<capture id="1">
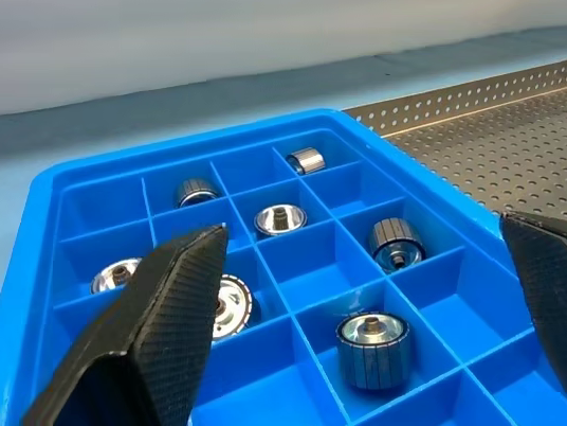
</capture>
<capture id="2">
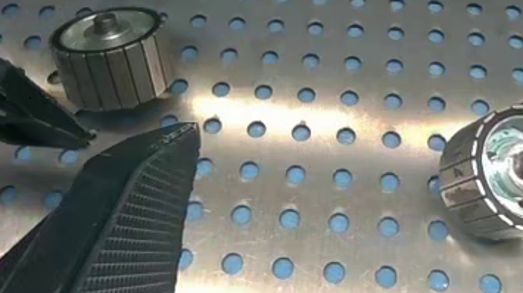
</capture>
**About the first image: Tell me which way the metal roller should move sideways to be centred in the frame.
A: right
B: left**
B

